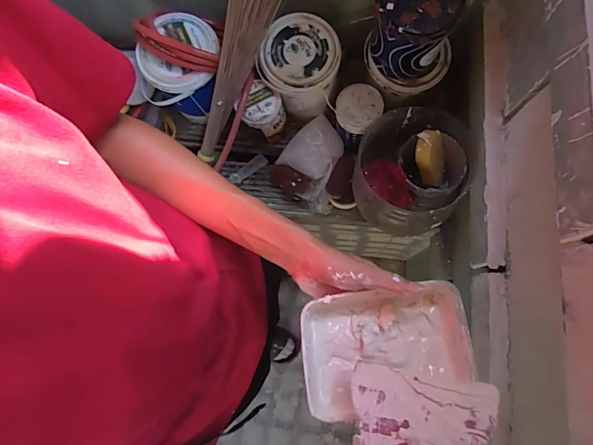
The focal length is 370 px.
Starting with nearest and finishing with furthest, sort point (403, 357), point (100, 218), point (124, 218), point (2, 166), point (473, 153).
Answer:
1. point (2, 166)
2. point (100, 218)
3. point (124, 218)
4. point (403, 357)
5. point (473, 153)

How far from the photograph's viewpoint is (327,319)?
403 millimetres

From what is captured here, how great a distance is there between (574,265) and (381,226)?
436 millimetres

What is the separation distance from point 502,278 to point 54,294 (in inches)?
24.78

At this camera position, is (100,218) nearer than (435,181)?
Yes

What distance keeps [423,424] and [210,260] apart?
0.257 m

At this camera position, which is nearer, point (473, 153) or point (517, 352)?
point (517, 352)

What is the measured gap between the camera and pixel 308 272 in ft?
1.269

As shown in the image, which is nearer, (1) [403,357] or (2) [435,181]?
(1) [403,357]

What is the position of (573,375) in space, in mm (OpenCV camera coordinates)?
(301, 166, 375)

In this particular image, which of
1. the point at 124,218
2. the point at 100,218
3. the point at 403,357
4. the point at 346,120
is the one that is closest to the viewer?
the point at 100,218

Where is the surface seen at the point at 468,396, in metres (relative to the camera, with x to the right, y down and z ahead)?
(0.144, 0.145, 0.297)

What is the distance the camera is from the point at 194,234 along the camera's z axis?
407 millimetres

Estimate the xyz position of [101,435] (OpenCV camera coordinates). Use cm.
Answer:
(-13.2, 14.5, 26.7)

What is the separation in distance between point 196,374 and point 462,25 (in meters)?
0.857

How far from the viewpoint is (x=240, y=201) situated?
1.294 ft

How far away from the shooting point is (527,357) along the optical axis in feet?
1.748

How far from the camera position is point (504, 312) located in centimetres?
59.7

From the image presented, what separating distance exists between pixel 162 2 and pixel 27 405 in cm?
93.3

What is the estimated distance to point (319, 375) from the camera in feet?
1.266

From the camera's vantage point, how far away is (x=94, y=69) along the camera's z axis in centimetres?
31.5

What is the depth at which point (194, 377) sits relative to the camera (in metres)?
0.372

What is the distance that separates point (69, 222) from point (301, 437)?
1.315 m
